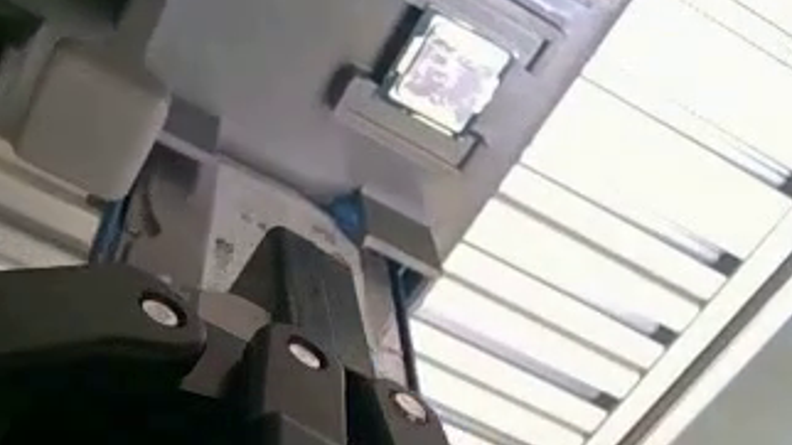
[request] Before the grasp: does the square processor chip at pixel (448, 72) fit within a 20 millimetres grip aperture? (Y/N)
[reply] N
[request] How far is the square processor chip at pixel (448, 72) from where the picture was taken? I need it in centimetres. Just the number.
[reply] 33.8
